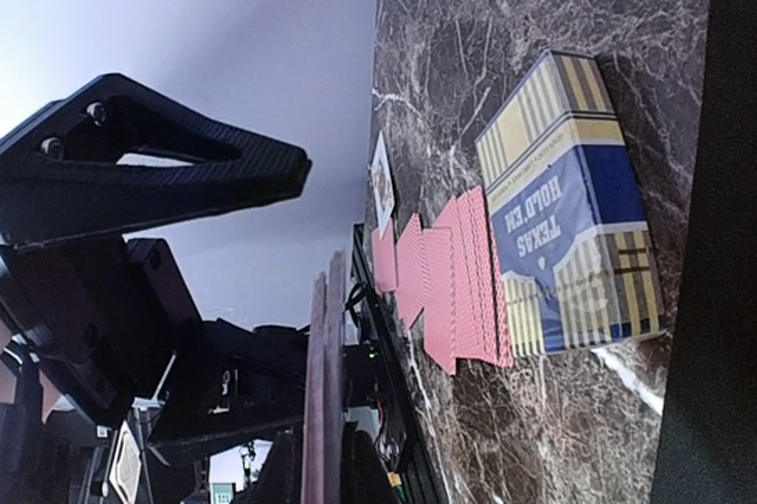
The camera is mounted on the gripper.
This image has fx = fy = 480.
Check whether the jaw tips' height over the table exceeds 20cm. no
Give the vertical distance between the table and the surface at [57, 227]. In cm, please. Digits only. 15.7
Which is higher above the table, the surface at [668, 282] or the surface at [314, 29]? surface at [314, 29]
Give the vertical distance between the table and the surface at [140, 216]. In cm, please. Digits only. 13.6
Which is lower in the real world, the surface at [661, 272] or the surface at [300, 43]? surface at [661, 272]
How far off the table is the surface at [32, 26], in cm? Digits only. 38.1
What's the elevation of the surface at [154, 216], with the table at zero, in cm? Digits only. 13.3
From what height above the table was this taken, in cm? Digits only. 10.6
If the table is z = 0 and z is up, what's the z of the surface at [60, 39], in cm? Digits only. 34.6
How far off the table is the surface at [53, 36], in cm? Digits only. 35.4
